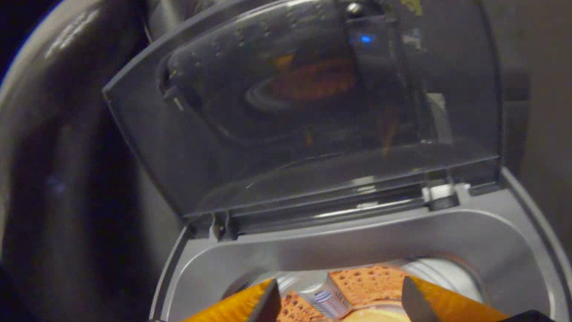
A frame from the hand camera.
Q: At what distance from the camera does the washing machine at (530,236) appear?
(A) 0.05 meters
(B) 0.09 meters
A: B
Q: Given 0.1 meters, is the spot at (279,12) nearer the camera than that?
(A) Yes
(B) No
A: B
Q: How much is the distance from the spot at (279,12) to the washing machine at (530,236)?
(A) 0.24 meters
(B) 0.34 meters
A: A
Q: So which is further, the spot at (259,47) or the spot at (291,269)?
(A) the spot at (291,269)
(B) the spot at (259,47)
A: A
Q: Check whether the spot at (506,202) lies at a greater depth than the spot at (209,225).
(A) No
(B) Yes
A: A
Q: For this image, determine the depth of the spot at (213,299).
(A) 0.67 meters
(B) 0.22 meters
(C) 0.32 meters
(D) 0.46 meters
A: B
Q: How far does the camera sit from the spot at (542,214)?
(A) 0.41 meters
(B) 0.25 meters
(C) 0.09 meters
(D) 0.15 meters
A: C
